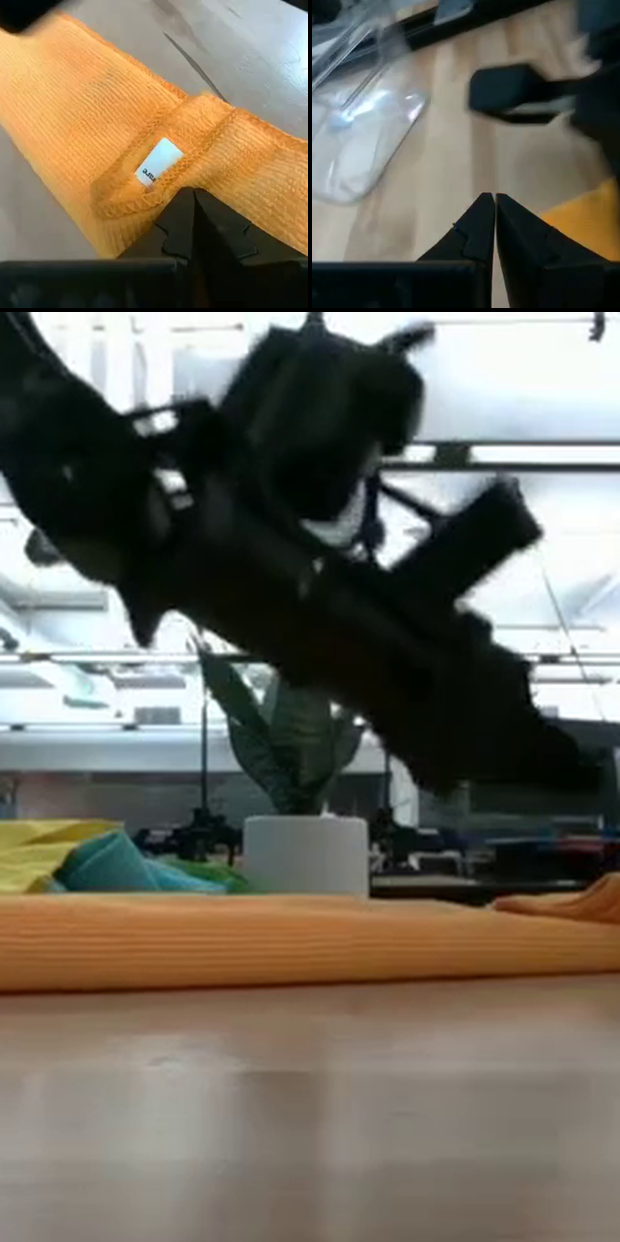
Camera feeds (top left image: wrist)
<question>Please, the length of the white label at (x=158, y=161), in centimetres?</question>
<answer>2.2 centimetres.</answer>
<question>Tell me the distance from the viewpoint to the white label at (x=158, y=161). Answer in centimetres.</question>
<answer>11.9 centimetres.</answer>
